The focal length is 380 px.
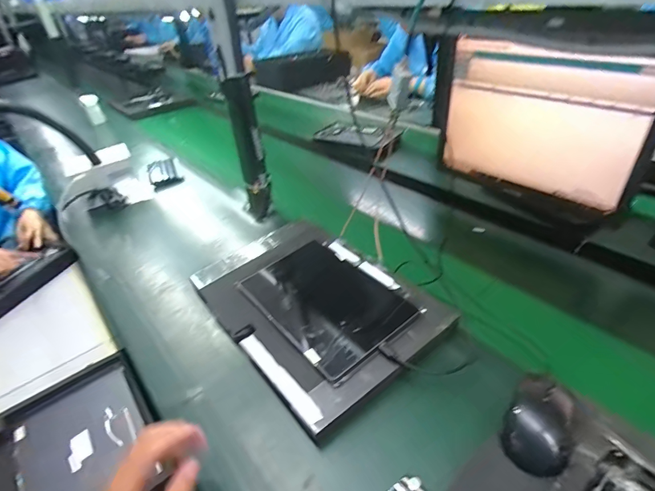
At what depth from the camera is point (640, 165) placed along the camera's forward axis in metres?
0.58

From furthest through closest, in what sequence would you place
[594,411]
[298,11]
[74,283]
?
1. [298,11]
2. [74,283]
3. [594,411]

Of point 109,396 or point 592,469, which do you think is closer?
point 592,469

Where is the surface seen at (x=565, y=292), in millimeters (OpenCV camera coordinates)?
(437, 87, 704)

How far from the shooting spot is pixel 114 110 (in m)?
1.41

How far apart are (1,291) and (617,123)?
123.2 cm

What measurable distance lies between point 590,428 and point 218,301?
0.51 metres

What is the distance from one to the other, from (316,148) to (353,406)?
0.89 meters

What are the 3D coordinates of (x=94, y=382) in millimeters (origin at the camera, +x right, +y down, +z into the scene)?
(-398, 234, 654)

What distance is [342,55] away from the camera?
186.1cm

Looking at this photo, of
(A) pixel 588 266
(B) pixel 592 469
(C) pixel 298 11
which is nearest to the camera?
(B) pixel 592 469

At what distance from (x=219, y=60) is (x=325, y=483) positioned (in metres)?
0.69

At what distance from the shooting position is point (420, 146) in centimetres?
116.0

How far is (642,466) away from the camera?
374 millimetres

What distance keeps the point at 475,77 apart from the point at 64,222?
0.96 metres

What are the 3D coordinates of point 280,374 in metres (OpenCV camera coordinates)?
(-0.060, 0.166, 0.493)

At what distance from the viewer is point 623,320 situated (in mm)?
665

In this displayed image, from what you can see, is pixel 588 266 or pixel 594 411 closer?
pixel 594 411

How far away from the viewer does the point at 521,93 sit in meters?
0.67

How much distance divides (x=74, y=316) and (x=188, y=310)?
0.42m

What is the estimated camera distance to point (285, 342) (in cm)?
52.9

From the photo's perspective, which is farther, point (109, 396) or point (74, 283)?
point (74, 283)

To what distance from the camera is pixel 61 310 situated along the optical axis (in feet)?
2.90
